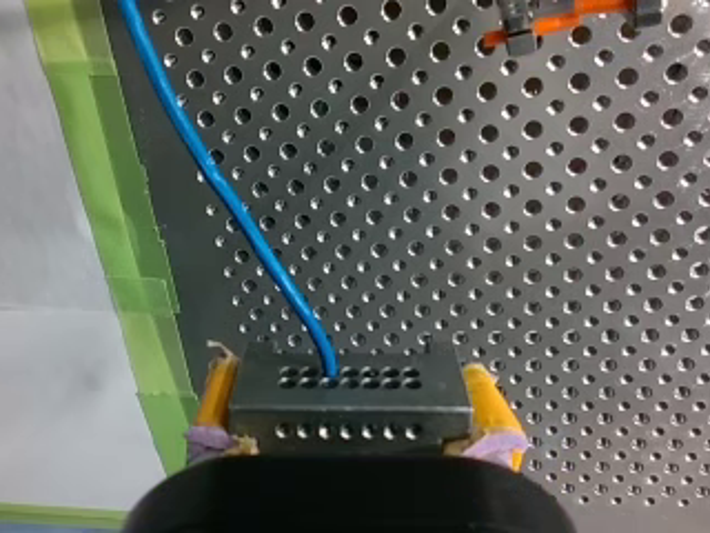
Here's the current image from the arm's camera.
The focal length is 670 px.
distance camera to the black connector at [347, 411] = 11.1 cm
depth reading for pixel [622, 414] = 39.5 cm
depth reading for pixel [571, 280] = 35.7 cm
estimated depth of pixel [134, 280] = 40.4 cm
